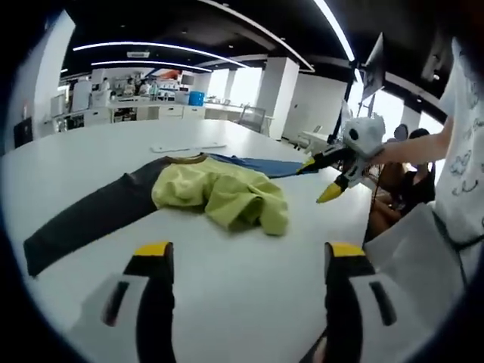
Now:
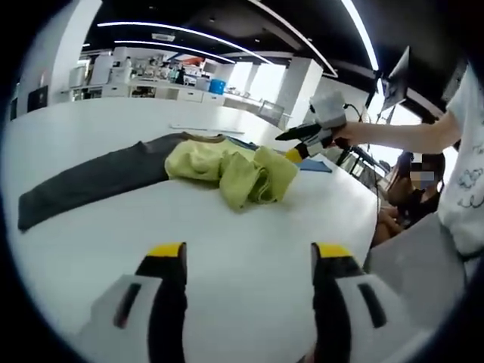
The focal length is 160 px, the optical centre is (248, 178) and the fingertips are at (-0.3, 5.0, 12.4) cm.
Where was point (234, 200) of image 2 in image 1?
[224, 223]
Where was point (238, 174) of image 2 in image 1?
[225, 195]
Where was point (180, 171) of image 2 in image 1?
[167, 200]
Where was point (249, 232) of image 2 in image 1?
[242, 252]
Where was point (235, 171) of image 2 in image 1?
[221, 193]
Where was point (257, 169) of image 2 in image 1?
[243, 186]
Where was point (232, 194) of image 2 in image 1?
[221, 217]
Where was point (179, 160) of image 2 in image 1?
[164, 190]
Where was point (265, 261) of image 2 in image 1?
[261, 277]
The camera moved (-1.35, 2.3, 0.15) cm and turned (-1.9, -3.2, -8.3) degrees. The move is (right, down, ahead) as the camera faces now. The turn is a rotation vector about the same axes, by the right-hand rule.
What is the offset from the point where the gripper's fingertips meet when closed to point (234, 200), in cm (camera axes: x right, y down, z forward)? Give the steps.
In image 1: (224, 223)
Lens distortion: too large to triangulate
Estimated depth ≈ 24.9 cm
Right of the camera = (x − centre x) × depth / focal length = (234 − 248) × 24.9 / 160 = -2.2 cm
Down from the camera = (y − centre y) × depth / focal length = (200 − 178) × 24.9 / 160 = 3.4 cm
Offset = (right, down, depth) − fingertips = (-2.2, 3.4, 24.9) − (-0.3, 5.0, 12.4) = (-1.9, -1.6, 12.5) cm
Would the fingertips close on that exact spot? no
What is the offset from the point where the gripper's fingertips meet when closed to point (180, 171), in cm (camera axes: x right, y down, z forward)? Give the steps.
In image 1: (167, 200)
Lens distortion: too large to triangulate
Estimated depth ≈ 25.4 cm
Right of the camera ≈ -11.5 cm
Down from the camera ≈ -1.2 cm
Offset = (right, down, depth) − fingertips = (-11.5, -1.2, 25.4) − (-0.3, 5.0, 12.4) = (-11.2, -6.2, 13.0) cm
Would the fingertips close on that exact spot? no
